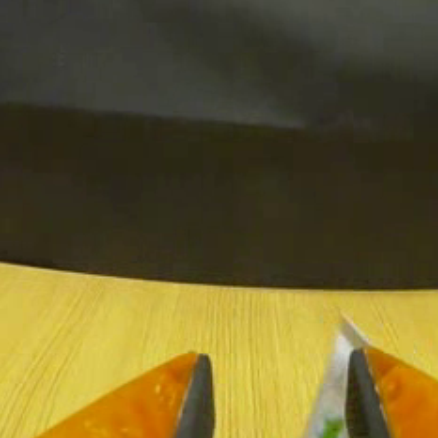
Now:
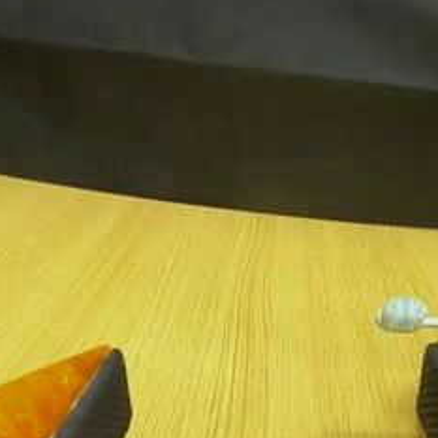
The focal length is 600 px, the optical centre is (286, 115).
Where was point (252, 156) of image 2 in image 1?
[70, 210]
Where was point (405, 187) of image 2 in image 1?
[259, 243]
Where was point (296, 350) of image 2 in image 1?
out of view
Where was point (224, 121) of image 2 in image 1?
[33, 168]
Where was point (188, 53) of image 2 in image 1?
out of view
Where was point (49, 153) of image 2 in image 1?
out of view
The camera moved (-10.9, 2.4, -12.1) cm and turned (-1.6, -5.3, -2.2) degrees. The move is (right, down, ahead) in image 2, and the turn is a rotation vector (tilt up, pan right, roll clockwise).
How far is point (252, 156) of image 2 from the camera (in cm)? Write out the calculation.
Same point in image 1: (70, 210)
Lens distortion: too large to triangulate
Depth ~ 63.4 cm
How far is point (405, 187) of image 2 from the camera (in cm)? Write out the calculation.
Same point in image 1: (259, 243)
Lens distortion: too large to triangulate
Depth ~ 64.1 cm
